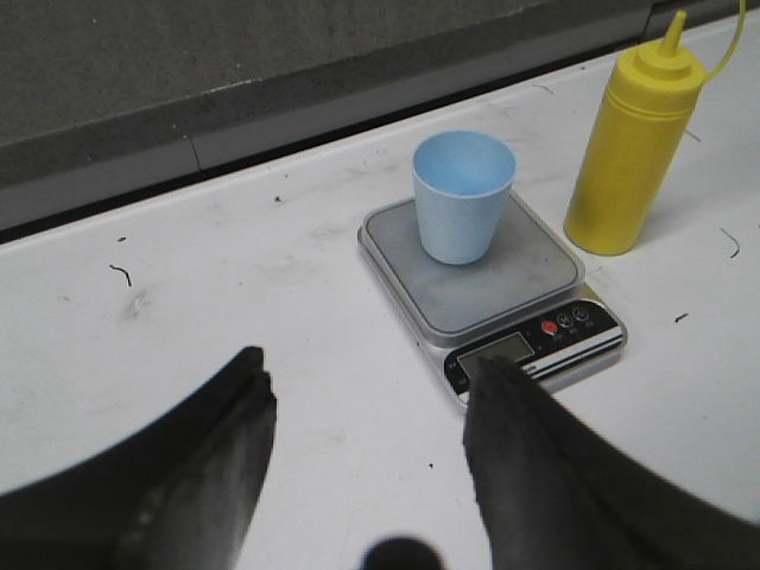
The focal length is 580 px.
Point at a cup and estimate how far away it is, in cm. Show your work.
Location: (463, 166)
Edge pixels: (464, 131), (464, 263)
Apparent size = 263 - 131 = 132 px
Physical size ≈ 9.9 cm
Distance = focal length * physical size / apparent size = 580 * 9.9 / 132 = 43.5 cm
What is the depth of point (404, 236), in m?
0.481
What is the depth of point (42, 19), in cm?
52.2
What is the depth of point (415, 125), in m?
0.650
